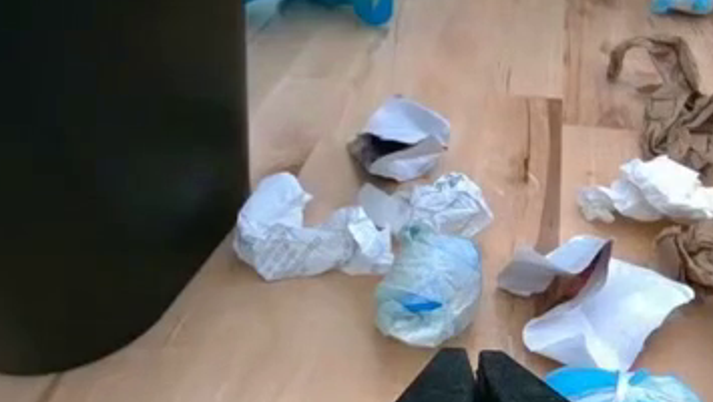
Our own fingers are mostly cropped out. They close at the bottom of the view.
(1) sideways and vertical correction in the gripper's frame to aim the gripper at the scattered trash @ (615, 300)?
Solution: Right: 6.3 cm, then down: 4.1 cm.
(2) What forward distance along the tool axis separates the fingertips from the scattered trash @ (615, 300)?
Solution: Approx. 13.6 cm.
